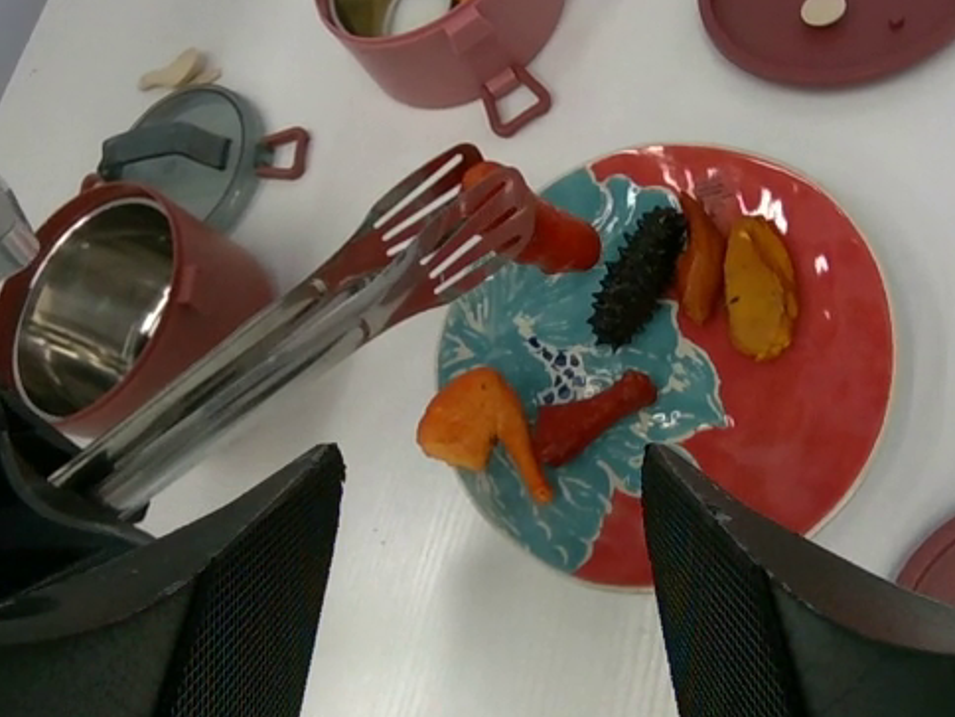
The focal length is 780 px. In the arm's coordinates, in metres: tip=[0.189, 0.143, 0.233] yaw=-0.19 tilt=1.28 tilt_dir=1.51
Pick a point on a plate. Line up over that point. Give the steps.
Plate: at (784, 431)
Going straight down, the gripper lands at: (694, 569)
Gap right in the picture ≈ 0.046 m
Gap up in the picture ≈ 0.054 m
Picture right, in the arm's axes = (cos(yaw), sin(yaw)) = (cos(-0.19), sin(-0.19)) = (0.982, -0.189)
Picture up, in the arm's axes = (-sin(yaw), cos(yaw)) = (0.189, 0.982)
Move = gap right × picture right + gap up × picture up = 0.046 × (0.982, -0.189) + 0.054 × (0.189, 0.982) = (0.055, 0.044) m
Target = tip + move = (0.189, 0.143) + (0.055, 0.044) = (0.244, 0.187) m
Length of the move = √(0.055² + 0.044²) = 0.070 m
Lined up to begin with (within 0.02 m)? 0.070 ≥ 0.02, so no
